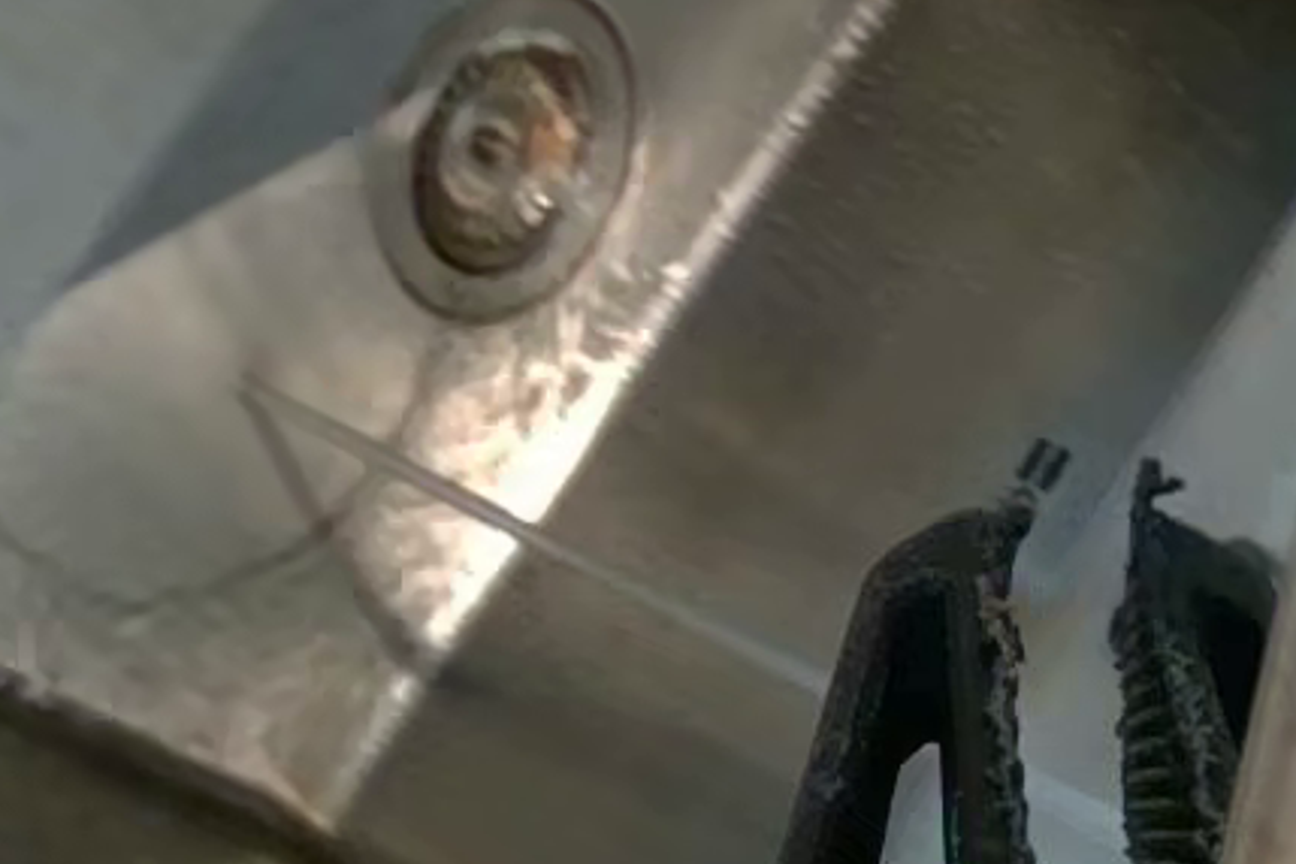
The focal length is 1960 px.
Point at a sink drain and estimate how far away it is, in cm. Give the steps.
Location: (502, 125)
Opposite edges: (415, 294), (594, 4)
Size in pixels = sqrt((594 - 415)**2 + (294 - 4)**2) = 341 px
Actual size ~ 11.7 cm
Distance from the camera = focal length * actual size / size in pixels = 1960 * 11.7 / 341 = 67.2 cm
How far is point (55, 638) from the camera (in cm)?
58.3
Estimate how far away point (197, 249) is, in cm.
57.7
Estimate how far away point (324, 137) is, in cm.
59.6
